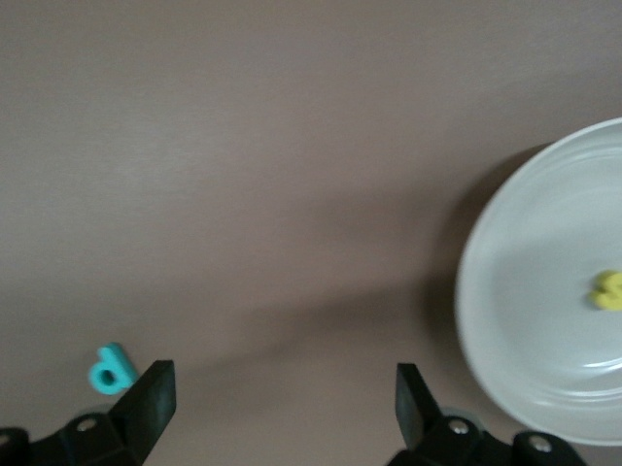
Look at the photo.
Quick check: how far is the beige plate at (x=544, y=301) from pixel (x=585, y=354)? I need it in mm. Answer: They're about 48 millimetres apart.
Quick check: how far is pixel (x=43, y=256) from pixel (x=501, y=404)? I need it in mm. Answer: They're about 307 millimetres apart.
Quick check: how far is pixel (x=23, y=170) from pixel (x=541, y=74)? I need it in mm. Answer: They're about 321 millimetres apart.
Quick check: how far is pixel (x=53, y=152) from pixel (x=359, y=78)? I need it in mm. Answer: They're about 194 millimetres apart.
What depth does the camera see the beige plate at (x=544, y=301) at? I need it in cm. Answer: Estimated at 23.6 centimetres.
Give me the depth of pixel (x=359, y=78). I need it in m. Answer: I'd say 0.221 metres.
